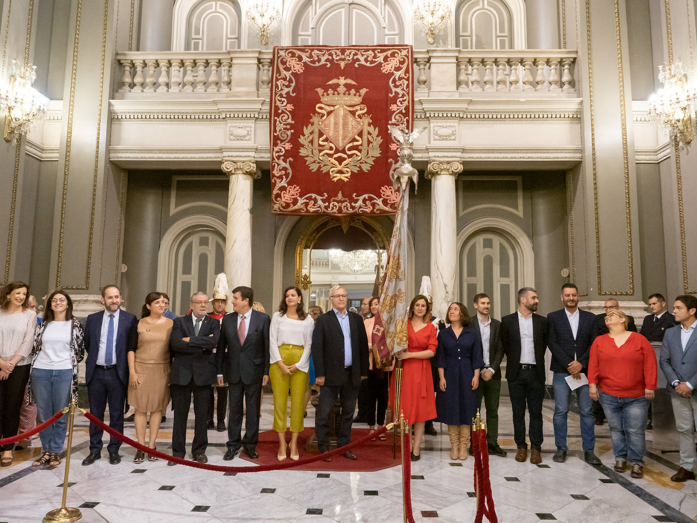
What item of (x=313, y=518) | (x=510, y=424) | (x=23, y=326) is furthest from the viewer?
(x=510, y=424)

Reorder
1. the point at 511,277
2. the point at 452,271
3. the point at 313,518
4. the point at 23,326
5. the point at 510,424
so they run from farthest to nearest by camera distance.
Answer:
1. the point at 511,277
2. the point at 452,271
3. the point at 510,424
4. the point at 23,326
5. the point at 313,518

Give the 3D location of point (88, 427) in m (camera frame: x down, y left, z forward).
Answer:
(1.77, 2.77, 5.86)

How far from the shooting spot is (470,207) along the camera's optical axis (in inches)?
376

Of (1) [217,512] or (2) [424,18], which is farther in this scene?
(2) [424,18]

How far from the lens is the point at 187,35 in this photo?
1010cm

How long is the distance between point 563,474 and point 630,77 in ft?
20.8

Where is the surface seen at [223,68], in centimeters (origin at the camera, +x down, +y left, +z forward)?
(-299, 194, 855)

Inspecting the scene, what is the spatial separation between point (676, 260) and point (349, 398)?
18.5ft

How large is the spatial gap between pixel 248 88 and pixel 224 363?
5105 mm

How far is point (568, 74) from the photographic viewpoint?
837cm

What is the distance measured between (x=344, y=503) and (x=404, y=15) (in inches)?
345

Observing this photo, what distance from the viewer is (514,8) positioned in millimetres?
9961

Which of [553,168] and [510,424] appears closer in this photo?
[510,424]

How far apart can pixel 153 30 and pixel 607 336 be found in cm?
889

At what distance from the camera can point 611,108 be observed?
313 inches

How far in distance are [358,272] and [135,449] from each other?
5679 mm

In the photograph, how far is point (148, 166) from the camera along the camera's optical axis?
342 inches

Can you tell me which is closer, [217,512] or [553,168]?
[217,512]

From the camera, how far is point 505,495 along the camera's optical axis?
386 cm

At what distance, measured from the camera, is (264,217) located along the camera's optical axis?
31.6 feet

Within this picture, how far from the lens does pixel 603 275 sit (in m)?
7.73

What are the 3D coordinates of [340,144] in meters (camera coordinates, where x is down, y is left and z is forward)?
(-1.73, 0.12, 8.14)
